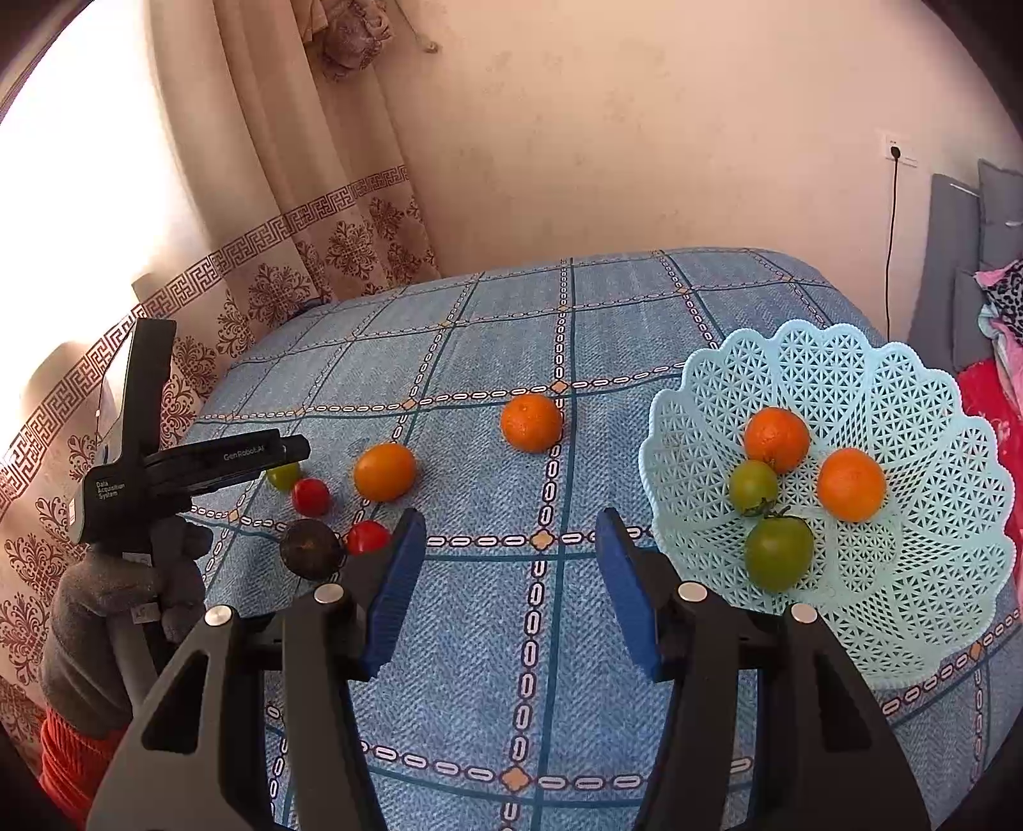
The location of the red tomato at pixel [311, 497]: how do I move the round orange at pixel [531, 419] there, using the camera's left/right, up/down and forward/back? [inches]
left by 6 in; down by 2 in; forward by 0 in
Check this for me: is the round orange at pixel [531, 419] narrower than 0.62 in? Reply YES or NO.
NO
